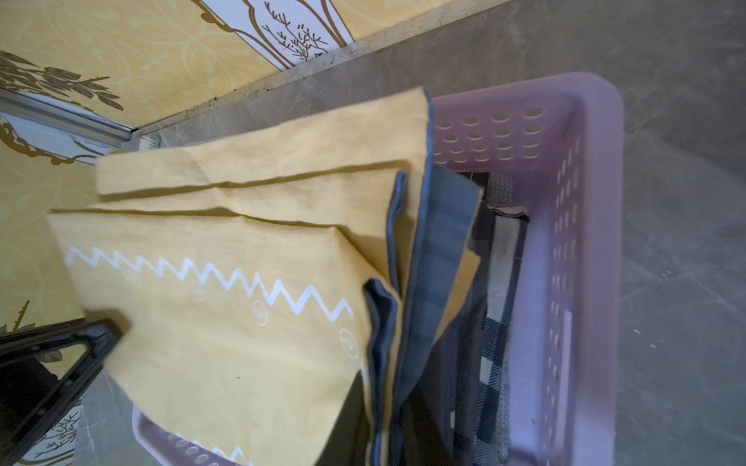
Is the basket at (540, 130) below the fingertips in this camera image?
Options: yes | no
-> no
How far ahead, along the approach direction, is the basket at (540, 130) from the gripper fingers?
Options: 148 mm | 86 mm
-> 86 mm
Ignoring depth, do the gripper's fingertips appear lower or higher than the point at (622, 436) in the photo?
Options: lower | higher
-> higher
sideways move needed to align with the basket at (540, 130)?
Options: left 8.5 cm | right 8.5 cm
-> right 8.5 cm
